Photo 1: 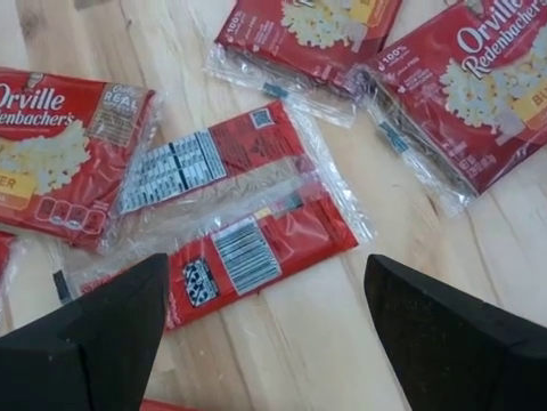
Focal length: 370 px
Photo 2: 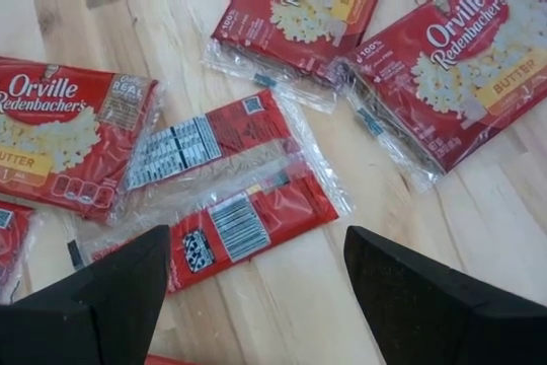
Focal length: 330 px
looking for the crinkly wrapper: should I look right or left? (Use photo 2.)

left

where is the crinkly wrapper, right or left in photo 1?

left

